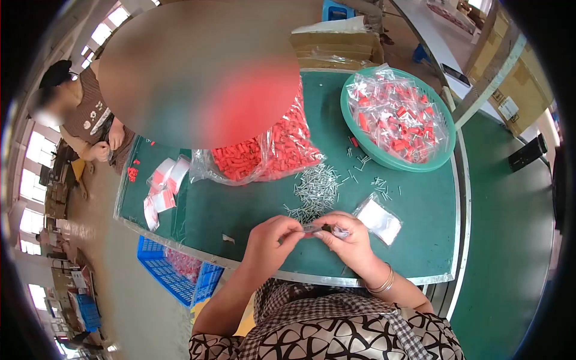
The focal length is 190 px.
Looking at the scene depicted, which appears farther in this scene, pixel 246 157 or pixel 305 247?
pixel 246 157

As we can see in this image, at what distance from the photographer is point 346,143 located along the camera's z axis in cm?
41.0

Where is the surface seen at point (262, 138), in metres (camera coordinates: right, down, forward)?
(-0.052, -0.106, 0.378)

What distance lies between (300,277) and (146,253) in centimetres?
130.6

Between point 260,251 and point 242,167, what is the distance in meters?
0.226

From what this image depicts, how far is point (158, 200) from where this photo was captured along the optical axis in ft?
1.466

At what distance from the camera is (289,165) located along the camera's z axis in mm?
395

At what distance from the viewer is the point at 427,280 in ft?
0.965

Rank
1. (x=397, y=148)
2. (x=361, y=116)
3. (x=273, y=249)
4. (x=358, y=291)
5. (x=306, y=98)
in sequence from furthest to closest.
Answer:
(x=306, y=98) → (x=358, y=291) → (x=361, y=116) → (x=397, y=148) → (x=273, y=249)

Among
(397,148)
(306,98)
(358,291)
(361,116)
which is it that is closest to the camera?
(397,148)

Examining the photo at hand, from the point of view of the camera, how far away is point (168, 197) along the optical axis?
0.445m

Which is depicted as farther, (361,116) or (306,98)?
(306,98)

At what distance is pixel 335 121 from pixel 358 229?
0.911 ft

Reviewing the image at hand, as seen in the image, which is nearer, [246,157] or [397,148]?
[397,148]

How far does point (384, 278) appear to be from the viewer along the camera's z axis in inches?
10.57

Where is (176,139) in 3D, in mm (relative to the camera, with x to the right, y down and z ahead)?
(-355, -156, 501)

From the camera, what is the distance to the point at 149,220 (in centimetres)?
44.1

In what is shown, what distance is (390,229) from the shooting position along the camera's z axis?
33.3 centimetres

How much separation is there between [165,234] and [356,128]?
0.554 m

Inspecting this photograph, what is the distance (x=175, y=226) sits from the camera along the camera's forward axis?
1.441 ft

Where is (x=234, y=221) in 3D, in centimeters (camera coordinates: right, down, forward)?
(-12.2, 7.6, 41.2)

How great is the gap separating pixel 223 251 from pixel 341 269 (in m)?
0.269

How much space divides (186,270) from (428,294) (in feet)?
4.587
